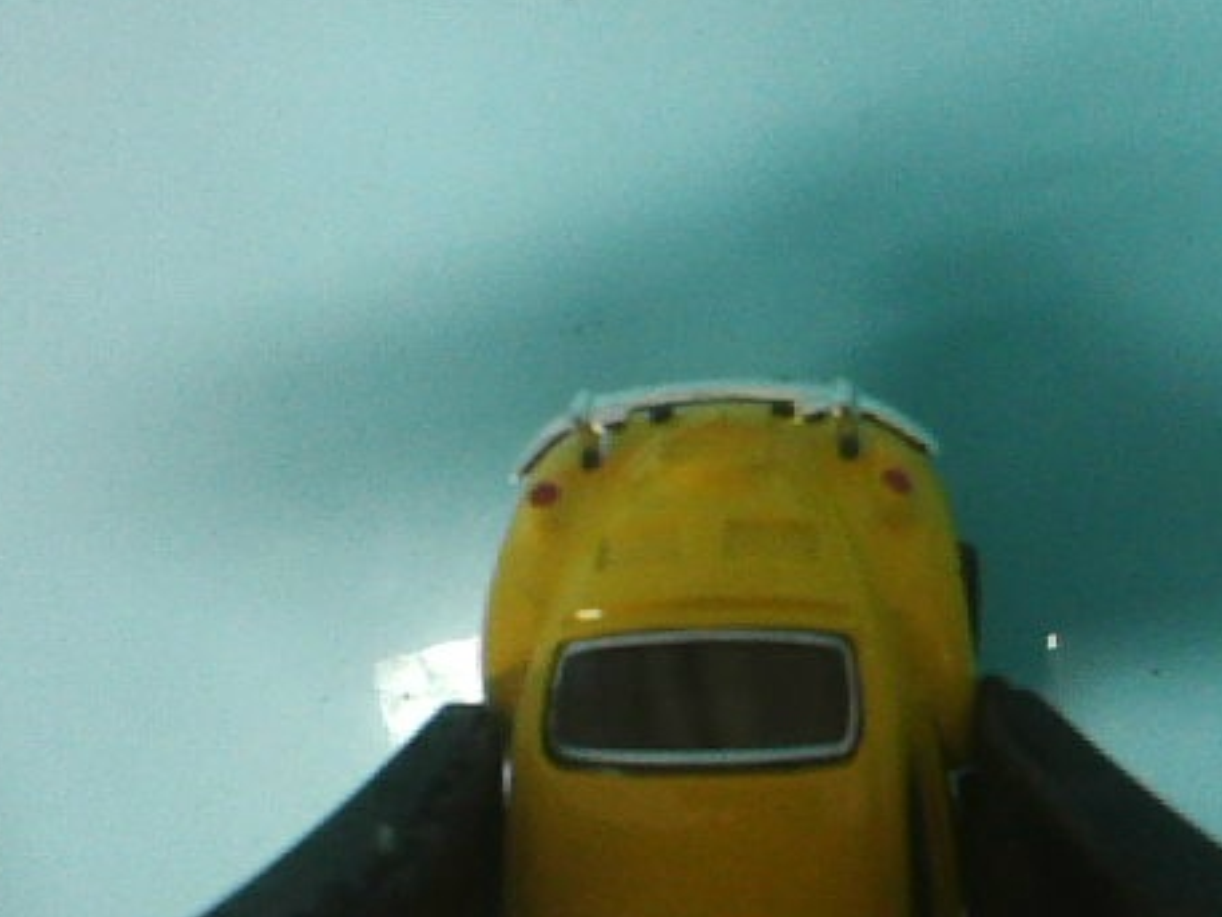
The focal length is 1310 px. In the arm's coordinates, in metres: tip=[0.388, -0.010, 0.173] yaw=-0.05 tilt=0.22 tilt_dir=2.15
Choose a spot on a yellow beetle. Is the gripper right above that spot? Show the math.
Yellow beetle: pixel (731, 806)
Spot straight below the gripper: (726, 856)
Offset right in the image ≈ 0.002 m
Offset up in the image ≈ 0.009 m
Image right, in the arm's axes = (cos(yaw), sin(yaw)) = (cos(-0.05), sin(-0.05)) = (0.999, -0.050)
Image up, in the arm's axes = (-sin(yaw), cos(yaw)) = (0.050, 0.999)
Move = offset right * image right + offset up * image up = 0.002 * (0.999, -0.050) + 0.009 * (0.050, 0.999) = (0.002, 0.009) m
New position = tip + move = (0.388, -0.010) + (0.002, 0.009) = (0.390, -0.001) m
Length of the move = sqrt(0.002^2 + 0.009^2) = 0.009 m
Lined up (within 0.02 m)? 0.009 < 0.02, so yes
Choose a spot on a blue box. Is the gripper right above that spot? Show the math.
Blue box: pixel (199, 295)
Spot straight below the gripper: (726, 856)
Offset right in the image ≈ -0.072 m
Offset up in the image ≈ 0.044 m
Image right, in the arm's axes = (cos(yaw), sin(yaw)) = (cos(-0.05), sin(-0.05)) = (0.999, -0.050)
Image up, in the arm's axes = (-sin(yaw), cos(yaw)) = (0.050, 0.999)
Move = offset right * image right + offset up * image up = -0.072 * (0.999, -0.050) + 0.044 * (0.050, 0.999) = (-0.070, 0.048) m
New position = tip + move = (0.388, -0.010) + (-0.070, 0.048) = (0.318, 0.038) m
Length of the move = sqrt((-0.070)^2 + 0.048^2) = 0.085 m
Lined up (within 0.02 m)? 0.085 >= 0.02, so no
